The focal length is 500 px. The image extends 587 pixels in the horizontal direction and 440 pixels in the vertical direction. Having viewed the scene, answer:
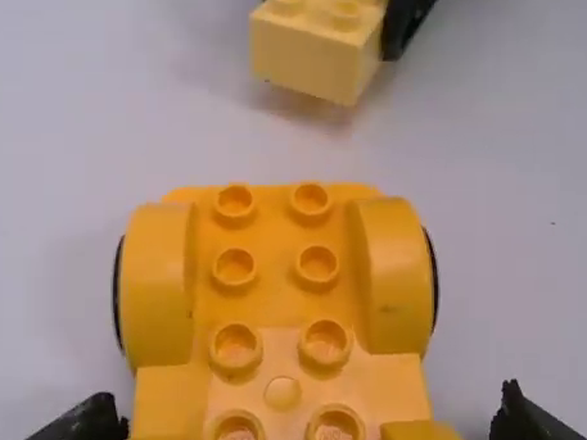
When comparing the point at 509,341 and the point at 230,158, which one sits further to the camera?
the point at 230,158

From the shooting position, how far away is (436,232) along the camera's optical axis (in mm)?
133

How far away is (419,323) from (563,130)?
0.106 meters

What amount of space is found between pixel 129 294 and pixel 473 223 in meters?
0.092

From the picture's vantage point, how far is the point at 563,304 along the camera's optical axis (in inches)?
4.78

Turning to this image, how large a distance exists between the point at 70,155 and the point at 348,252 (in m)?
0.090

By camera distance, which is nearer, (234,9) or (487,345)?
(487,345)

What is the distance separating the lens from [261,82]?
6.58 inches

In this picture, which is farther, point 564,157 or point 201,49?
point 201,49

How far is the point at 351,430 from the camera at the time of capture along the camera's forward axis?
0.081 meters

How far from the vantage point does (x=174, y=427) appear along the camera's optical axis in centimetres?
8.1

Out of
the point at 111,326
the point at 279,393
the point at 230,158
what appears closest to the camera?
the point at 279,393

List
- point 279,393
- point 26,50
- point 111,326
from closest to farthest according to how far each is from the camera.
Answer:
point 279,393 → point 111,326 → point 26,50

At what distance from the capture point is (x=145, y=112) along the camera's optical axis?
156 mm

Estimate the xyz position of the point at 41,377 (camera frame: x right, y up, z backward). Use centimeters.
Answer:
(-5.4, -3.4, -10.7)

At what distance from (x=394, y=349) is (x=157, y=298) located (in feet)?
0.142

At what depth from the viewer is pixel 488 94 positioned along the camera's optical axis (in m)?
0.168

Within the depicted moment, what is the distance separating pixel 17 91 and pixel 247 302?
4.57 inches

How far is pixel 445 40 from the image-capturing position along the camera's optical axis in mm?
185

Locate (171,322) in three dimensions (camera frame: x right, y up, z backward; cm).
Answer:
(-2.1, -1.8, -8.6)

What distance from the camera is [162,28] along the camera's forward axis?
183 millimetres

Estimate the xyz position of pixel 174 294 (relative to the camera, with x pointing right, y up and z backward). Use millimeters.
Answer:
(-21, -13, -86)
